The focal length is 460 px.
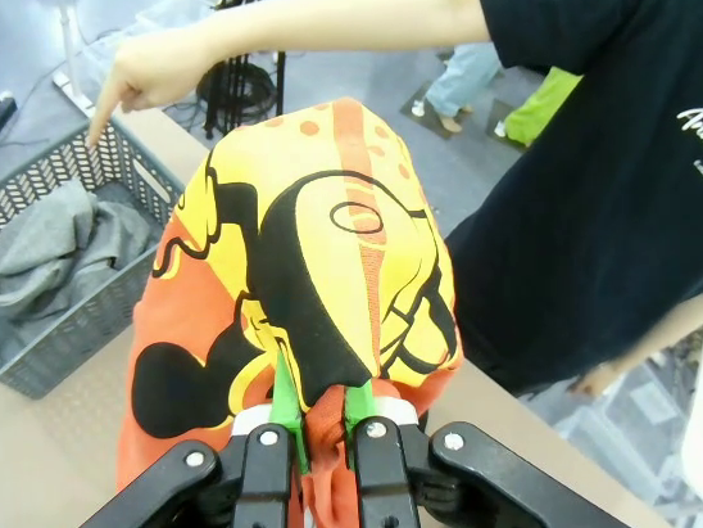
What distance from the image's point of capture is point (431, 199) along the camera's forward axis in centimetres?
196.6

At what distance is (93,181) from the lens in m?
0.585

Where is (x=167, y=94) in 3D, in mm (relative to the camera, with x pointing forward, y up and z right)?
(371, 149, -162)

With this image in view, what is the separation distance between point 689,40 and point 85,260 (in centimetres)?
65.6

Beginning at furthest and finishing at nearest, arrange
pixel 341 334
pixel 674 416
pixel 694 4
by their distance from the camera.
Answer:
1. pixel 674 416
2. pixel 694 4
3. pixel 341 334

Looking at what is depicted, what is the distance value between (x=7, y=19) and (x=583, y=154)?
10.362ft

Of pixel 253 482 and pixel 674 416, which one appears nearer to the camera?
pixel 253 482

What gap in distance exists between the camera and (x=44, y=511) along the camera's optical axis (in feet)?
1.278

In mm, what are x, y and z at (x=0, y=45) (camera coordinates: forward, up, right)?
(1888, 1236, -1983)

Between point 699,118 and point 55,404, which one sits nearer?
point 699,118

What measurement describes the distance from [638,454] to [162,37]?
1.951 meters

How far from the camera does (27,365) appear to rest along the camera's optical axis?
38.1 cm

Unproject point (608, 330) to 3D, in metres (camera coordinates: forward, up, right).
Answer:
(0.512, -0.082, 0.316)

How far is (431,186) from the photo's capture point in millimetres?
2009

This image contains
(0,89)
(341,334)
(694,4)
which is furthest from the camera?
(0,89)

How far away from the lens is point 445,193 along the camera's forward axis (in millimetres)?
2007

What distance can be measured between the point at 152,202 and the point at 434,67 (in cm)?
231.8

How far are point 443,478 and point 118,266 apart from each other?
487 mm

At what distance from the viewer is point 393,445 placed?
96mm

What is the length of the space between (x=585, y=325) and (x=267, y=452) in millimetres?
535

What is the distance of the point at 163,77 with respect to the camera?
0.355m

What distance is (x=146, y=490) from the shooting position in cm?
8.1

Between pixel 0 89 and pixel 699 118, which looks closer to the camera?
pixel 699 118
